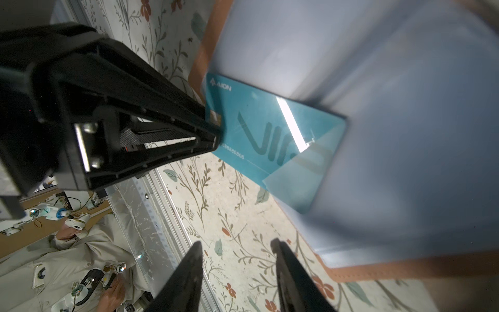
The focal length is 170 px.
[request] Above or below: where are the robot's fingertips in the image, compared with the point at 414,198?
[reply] below
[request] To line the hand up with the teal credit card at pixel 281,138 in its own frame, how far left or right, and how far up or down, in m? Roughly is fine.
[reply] right: 0.02 meters and up: 0.05 meters
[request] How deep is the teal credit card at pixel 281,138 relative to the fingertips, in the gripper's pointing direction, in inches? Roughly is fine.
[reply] 1 inch
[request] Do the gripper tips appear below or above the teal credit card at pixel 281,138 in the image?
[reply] below
